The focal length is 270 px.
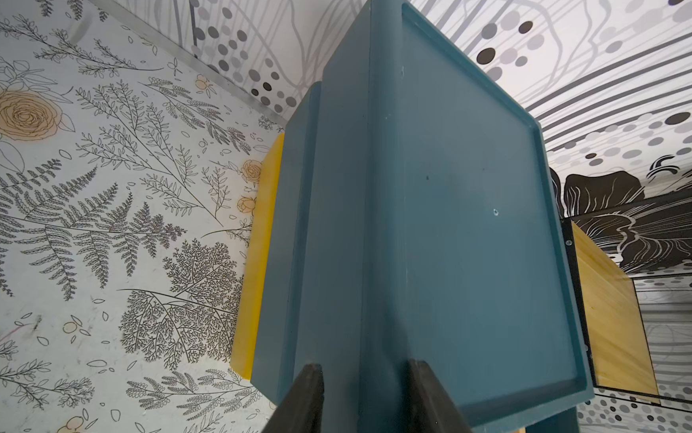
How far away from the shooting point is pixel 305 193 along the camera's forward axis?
0.557 feet

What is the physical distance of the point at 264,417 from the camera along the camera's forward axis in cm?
26.0

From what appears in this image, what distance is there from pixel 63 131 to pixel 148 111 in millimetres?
63

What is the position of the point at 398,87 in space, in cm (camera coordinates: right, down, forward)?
(2.7, -6.0, 13.3)

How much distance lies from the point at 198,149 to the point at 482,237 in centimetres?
28.2

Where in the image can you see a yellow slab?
(260, 250)

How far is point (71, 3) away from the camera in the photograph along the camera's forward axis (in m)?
0.259

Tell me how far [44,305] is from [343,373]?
24.7cm

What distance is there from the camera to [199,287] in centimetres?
25.9

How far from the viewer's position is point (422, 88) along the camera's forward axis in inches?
6.13

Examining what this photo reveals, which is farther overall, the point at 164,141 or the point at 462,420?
the point at 164,141

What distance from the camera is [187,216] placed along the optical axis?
26.8cm

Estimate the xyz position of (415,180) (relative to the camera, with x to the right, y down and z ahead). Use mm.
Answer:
(35, -17, 132)

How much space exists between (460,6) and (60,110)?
1.174 feet

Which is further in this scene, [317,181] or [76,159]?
[76,159]

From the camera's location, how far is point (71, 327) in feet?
0.685

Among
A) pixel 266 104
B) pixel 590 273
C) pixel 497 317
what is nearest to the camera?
pixel 497 317

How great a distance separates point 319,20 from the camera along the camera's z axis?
0.269m
